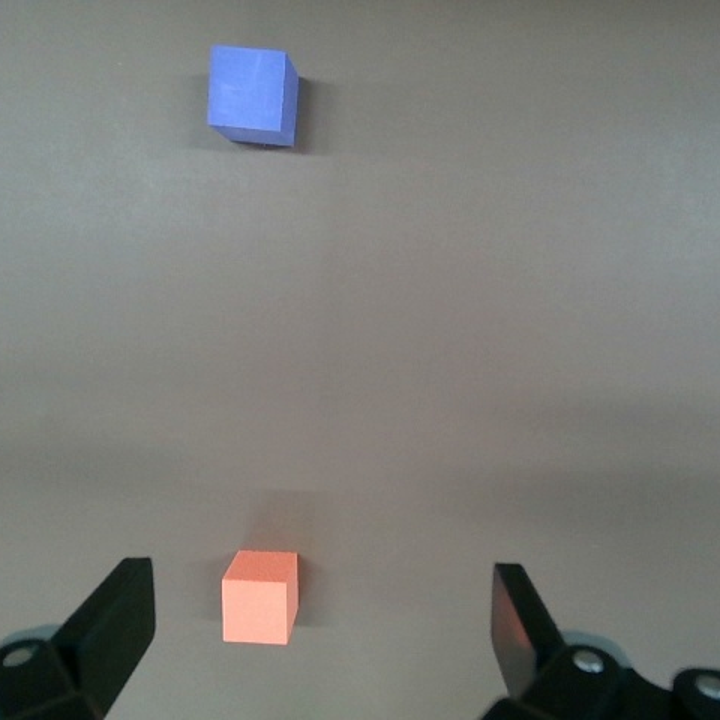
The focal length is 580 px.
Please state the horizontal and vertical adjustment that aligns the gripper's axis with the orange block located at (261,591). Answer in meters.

Left by 0.082 meters, down by 0.192 meters

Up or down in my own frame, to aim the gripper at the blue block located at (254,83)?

Up

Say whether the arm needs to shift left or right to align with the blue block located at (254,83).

Left

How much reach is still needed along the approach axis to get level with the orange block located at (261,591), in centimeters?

About 34.8 centimeters

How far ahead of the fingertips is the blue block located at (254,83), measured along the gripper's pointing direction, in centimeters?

About 31.6 centimeters

